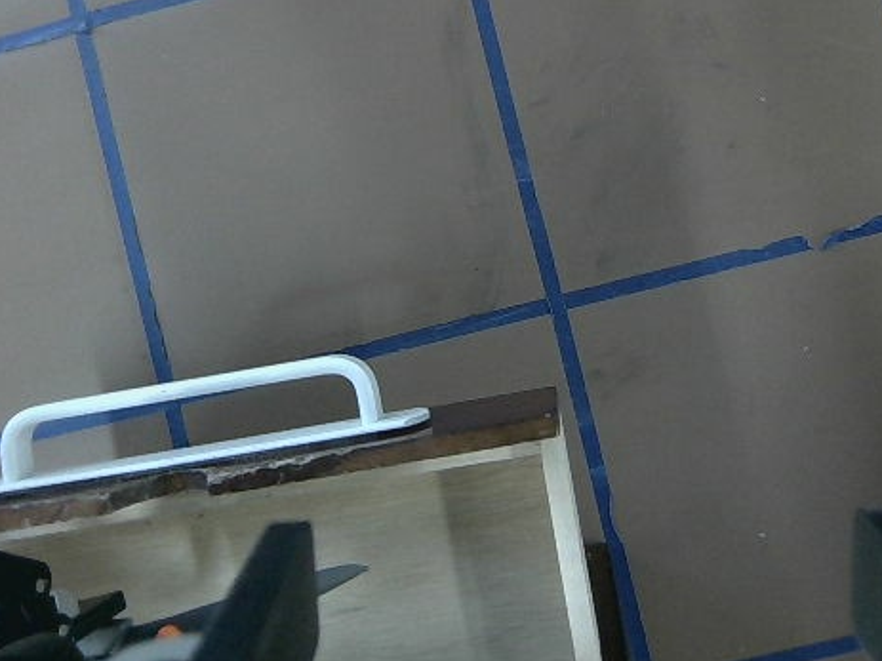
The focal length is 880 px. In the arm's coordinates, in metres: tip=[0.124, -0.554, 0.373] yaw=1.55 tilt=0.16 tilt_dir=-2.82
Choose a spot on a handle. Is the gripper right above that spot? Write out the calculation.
Handle: pixel (20, 429)
Spot straight below the gripper: (569, 338)
Error right in the picture ≈ -0.243 m
Error up in the picture ≈ -0.021 m
Picture right, in the arm's axes = (cos(yaw), sin(yaw)) = (cos(1.55), sin(1.55)) = (0.021, 1.000)
Picture up, in the arm's axes = (-sin(yaw), cos(yaw)) = (-1.000, 0.021)
Move = error right · picture right + error up · picture up = -0.243 · (0.021, 1.000) + (-0.021) · (-1.000, 0.021) = (0.016, -0.243) m
Target = tip + move = (0.124, -0.554) + (0.016, -0.243) = (0.140, -0.797) m
Length of the move = √(0.016² + (-0.243)²) = 0.244 m
Lined up (within 0.02 m)? 0.244 ≥ 0.02, so no
